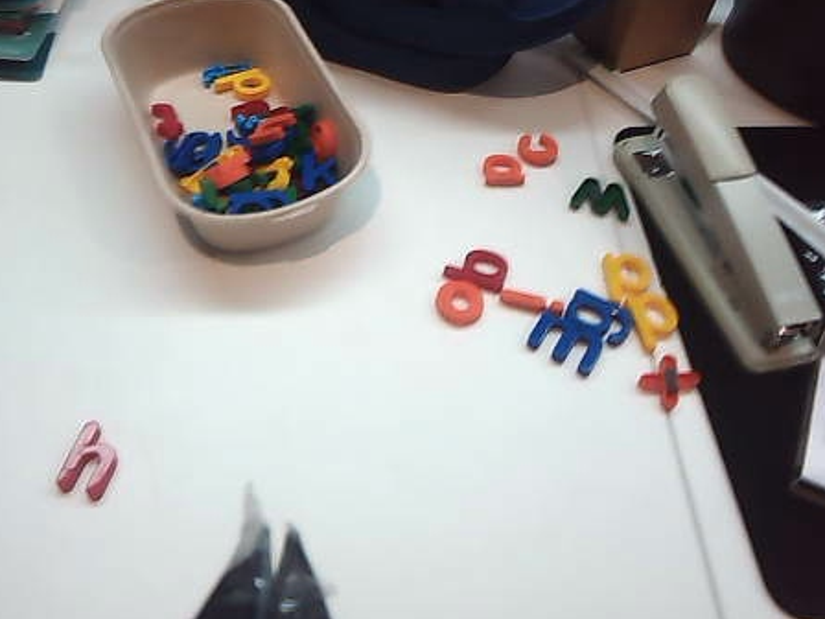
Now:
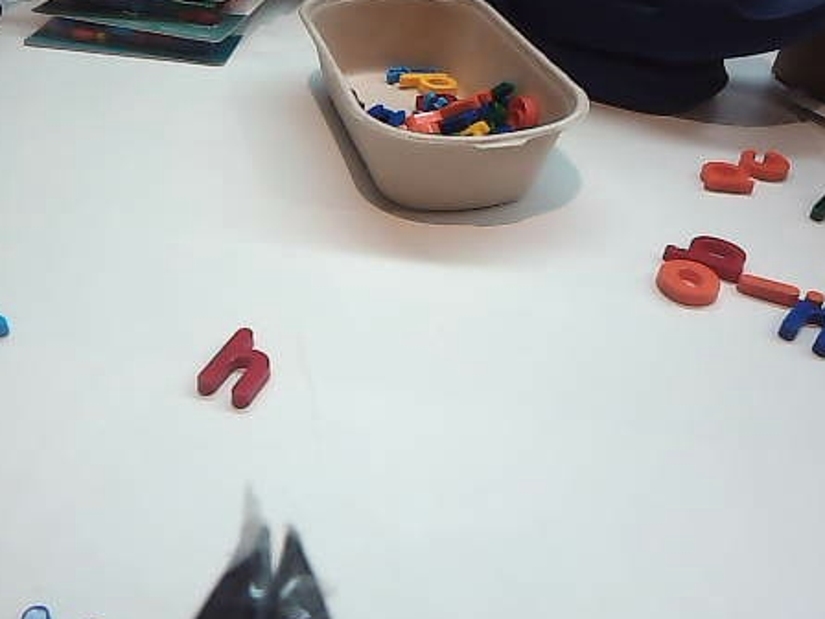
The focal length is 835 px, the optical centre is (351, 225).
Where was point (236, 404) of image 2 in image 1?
[92, 497]
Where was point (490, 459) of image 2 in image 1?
[296, 514]
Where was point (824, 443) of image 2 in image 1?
[547, 450]
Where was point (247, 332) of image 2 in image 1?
[93, 424]
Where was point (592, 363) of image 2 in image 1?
[379, 402]
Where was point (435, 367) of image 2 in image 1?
[253, 429]
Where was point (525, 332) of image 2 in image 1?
[327, 378]
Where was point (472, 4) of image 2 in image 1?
[272, 5]
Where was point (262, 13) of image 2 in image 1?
[72, 0]
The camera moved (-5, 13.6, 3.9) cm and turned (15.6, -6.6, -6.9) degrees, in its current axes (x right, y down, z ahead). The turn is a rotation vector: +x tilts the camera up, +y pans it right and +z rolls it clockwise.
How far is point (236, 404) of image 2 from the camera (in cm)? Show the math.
Match in image 1: (92, 497)
Lens distortion: small
With the camera's turn undone = (92, 497) rotated by (-15.6, 6.6, 6.9) degrees = (120, 732)
Parallax in y = 732 - 404 = 328 px
Pixels from centre = 732 - 225 = 507 px
Depth = (focal length * move down - pixels from centre * move ahead) / parallax = (835 * 13.6 - 507 * 3.9) / 328 = (11356 - 1977.3) / 328 = 9378.7 / 328 = 28.6 cm
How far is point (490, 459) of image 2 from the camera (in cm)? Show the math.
Match in image 1: (296, 514)
Lens distortion: small
With the camera's turn undone = (296, 514) rotated by (-15.6, 6.6, 6.9) degrees = (337, 796)
Parallax in y = 796 - 459 = 337 px
Pixels from centre = 796 - 225 = 571 px
Depth = (focal length * move down - pixels from centre * move ahead) / parallax = (835 * 13.6 - 571 * 3.9) / 337 = (11356 - 2226.9) / 337 = 9129.1 / 337 = 27.1 cm
